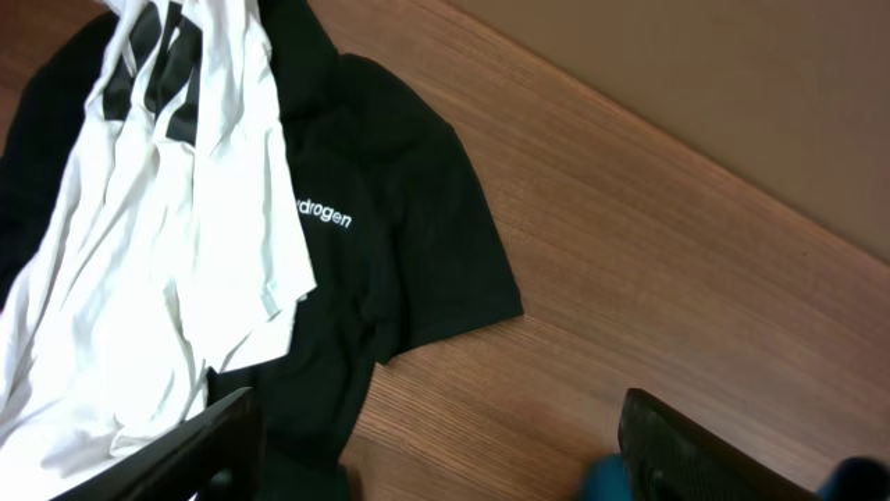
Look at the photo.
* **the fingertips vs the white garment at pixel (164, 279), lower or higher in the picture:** lower
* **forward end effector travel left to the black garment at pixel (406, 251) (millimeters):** 258
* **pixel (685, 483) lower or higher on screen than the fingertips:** lower
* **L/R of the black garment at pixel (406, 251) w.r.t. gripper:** left
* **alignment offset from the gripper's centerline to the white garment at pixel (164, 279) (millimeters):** left 189, down 77
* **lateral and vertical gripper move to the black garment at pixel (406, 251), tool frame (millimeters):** left 32, down 89
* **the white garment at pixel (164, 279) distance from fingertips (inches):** 11.0
